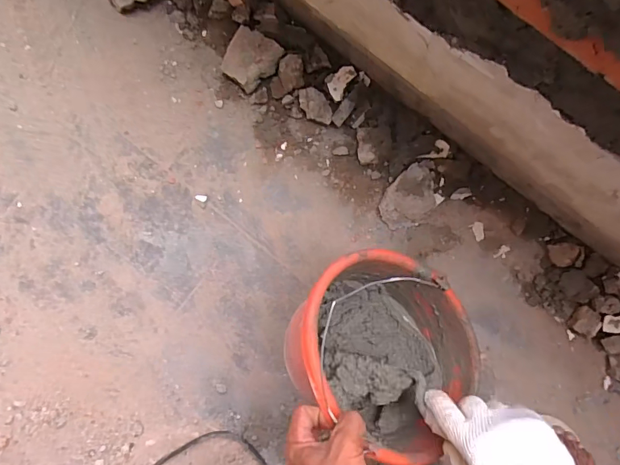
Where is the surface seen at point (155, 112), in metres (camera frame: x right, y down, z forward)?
(-0.255, -0.198, 0.750)

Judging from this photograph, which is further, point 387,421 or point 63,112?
point 63,112

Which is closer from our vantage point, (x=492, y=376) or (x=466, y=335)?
(x=466, y=335)

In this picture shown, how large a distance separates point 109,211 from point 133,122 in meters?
0.15

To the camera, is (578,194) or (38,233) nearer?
(578,194)

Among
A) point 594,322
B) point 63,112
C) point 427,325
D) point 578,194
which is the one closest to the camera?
point 578,194

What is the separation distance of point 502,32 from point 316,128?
1.225 ft

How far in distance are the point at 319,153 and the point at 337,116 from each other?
0.210ft

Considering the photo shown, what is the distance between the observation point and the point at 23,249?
2.543 ft

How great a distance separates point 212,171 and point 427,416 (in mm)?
493

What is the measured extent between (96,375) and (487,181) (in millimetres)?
712

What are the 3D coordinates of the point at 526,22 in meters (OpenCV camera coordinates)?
(0.176, -0.170, 0.354)

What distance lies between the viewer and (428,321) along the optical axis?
59.4 cm

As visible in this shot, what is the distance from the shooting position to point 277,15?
69.1 centimetres

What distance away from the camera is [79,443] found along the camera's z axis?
776 millimetres

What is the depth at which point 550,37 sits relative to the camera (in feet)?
1.14

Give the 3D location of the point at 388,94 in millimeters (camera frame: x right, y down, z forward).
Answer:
(123, -216, 690)

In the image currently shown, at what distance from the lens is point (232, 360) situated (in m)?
0.74

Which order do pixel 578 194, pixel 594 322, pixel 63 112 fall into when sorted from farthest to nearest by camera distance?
pixel 63 112 > pixel 594 322 > pixel 578 194

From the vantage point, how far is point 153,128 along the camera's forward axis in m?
0.75

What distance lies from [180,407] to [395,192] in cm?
49.3

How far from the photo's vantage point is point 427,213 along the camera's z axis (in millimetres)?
706

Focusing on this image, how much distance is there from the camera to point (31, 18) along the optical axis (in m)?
0.76
